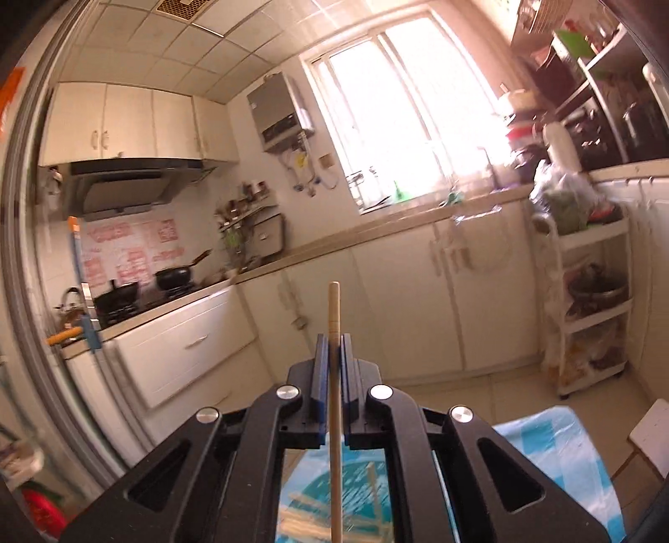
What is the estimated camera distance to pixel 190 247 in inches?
69.19

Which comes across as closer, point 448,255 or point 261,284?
point 448,255

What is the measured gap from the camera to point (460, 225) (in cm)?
75.3

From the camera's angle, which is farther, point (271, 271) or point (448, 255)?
point (271, 271)

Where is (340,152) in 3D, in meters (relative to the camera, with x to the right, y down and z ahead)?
(0.037, -0.825, 1.526)

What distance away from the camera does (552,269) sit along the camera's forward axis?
2.043ft

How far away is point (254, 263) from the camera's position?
166.4 centimetres

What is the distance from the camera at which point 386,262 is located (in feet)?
3.39

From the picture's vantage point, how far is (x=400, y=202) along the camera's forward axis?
4.863 feet

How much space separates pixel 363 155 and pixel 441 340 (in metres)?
1.21

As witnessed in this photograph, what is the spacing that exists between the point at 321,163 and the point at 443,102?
911 mm

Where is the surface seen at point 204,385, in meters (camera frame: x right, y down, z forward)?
(-0.638, 0.519, 1.068)

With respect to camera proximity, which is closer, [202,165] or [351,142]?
[202,165]

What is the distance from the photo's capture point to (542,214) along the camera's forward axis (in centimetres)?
58.5

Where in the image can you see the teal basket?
[355,497]

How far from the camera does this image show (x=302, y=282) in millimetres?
1226

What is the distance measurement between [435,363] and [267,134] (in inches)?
66.20

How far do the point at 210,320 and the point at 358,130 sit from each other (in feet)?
4.79
